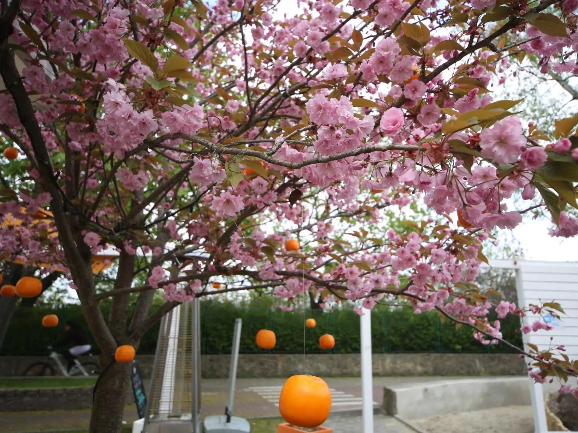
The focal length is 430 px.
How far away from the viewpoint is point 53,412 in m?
6.50

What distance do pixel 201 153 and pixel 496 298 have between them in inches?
332

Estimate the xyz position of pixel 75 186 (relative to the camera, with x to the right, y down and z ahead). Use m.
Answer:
(-1.31, -0.18, 2.68)

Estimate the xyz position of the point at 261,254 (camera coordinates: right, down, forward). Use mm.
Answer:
(-185, 256, 2895)

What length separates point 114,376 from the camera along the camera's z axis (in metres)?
3.14

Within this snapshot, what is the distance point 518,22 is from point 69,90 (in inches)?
80.7

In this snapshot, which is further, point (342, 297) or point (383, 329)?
point (383, 329)

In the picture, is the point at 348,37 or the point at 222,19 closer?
the point at 348,37

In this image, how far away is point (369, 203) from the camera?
4497 mm

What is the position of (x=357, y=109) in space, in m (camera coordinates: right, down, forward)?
(0.61, -0.95, 3.80)

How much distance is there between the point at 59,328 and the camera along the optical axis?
9.30 metres

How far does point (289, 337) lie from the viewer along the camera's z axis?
36.6 feet

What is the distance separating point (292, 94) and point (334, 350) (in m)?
9.63

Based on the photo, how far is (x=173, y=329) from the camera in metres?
4.06

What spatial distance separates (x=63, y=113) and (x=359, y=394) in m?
8.28

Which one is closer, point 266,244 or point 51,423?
point 266,244

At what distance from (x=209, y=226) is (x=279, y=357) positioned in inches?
339

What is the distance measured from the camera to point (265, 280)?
286 cm

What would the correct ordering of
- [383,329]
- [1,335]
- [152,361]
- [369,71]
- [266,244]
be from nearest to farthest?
[369,71] → [266,244] → [1,335] → [152,361] → [383,329]

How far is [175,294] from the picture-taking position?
3.02 meters

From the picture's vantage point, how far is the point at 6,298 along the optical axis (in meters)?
7.74

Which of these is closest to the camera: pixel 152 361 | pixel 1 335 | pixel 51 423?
pixel 51 423

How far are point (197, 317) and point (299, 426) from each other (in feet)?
7.68
